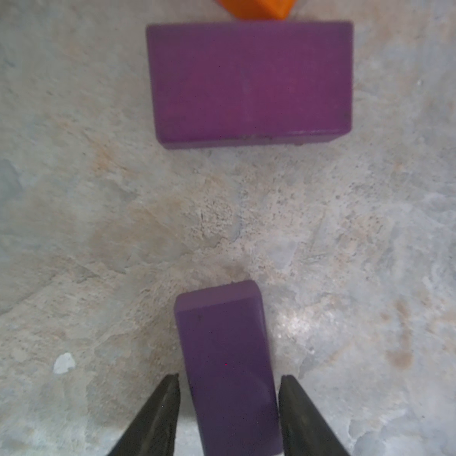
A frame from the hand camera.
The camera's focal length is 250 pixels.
How far must the jaws travel forward to reach the level of the flat purple block near (250, 82)?
0.9 in
For the hand to aim right at the flat purple block near (250, 82), up or down according to its camera?
Up
